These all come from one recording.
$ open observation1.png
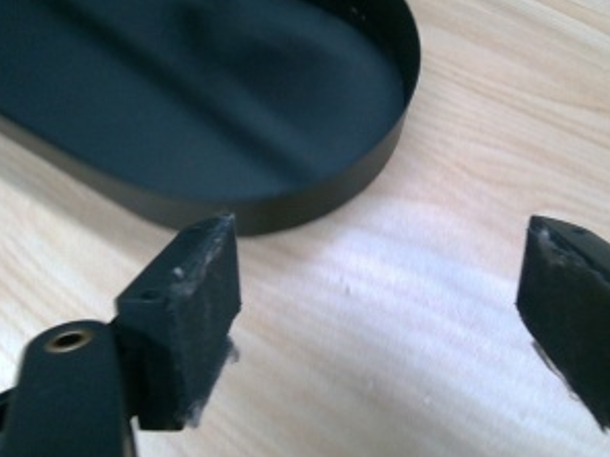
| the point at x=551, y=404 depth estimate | 14.8 cm |
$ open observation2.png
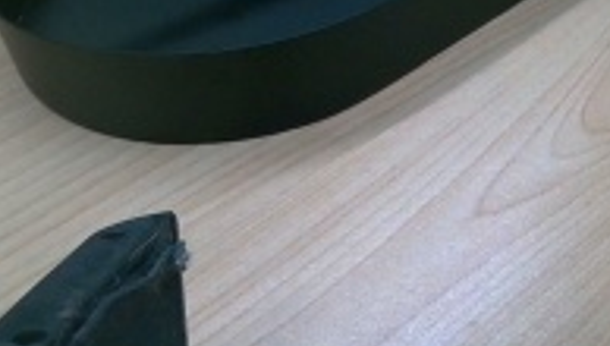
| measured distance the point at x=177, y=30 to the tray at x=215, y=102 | 6.2 cm |
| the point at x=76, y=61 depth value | 19.0 cm |
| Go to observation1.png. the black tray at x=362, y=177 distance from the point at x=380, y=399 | 8.1 cm |
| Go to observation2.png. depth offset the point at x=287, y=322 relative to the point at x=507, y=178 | -2.5 cm |
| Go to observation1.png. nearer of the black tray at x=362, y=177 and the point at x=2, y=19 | the black tray at x=362, y=177 |
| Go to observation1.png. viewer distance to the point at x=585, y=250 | 7.7 cm |
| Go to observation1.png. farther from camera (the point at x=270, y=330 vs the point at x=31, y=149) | the point at x=31, y=149 |
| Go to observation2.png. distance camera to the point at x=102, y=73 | 19.0 cm |
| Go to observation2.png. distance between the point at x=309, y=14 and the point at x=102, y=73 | 8.2 cm |
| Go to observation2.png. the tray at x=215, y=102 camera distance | 19.0 cm |
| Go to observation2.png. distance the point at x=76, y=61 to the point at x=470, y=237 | 11.4 cm |
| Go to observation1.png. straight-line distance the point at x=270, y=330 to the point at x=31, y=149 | 12.1 cm |
